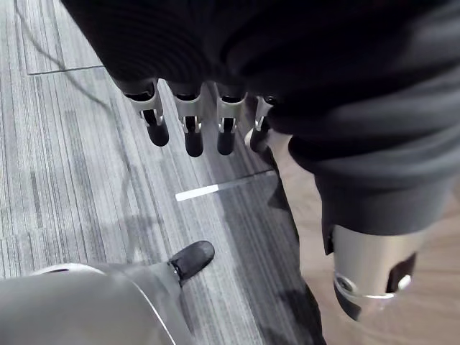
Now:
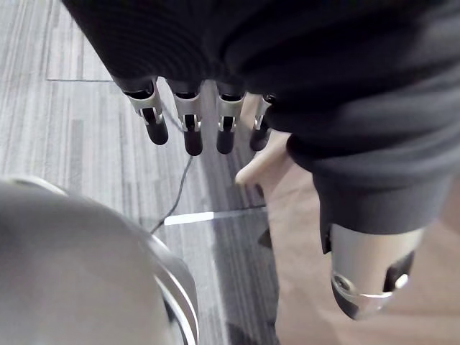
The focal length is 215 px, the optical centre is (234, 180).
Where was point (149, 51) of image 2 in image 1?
on the gripper
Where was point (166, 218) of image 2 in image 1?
[177, 195]
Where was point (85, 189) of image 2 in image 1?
[93, 178]
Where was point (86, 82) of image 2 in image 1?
[69, 71]
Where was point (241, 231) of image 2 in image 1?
[250, 196]
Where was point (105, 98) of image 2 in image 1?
[92, 85]
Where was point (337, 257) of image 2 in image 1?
on the gripper
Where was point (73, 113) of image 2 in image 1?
[63, 104]
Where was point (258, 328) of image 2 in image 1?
[279, 280]
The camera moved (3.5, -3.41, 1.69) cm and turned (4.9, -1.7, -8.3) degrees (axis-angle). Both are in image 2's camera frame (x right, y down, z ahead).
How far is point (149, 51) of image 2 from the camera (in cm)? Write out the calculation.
Same point in image 1: it moves with the camera, so can't triangulate
Depth by eye ≈ 6.5 cm
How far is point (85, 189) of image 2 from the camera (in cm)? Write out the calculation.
Same point in image 1: (93, 178)
Lens distortion: small
Corrected for the turn = (93, 178) rotated by (-4.9, 1.7, 8.3) degrees = (102, 177)
Parallax in x = 102 − 85 = 17 px
Pixels from centre = 102 − 234 = -132 px
Depth = (focal length × move right − pixels from centre × move ahead) ÷ parallax = (215 × 3.5 − (-132) × 1.69) ÷ 17 = (752.5 − (-223.08)) ÷ 17 = 975.58 ÷ 17 = 57.4 cm
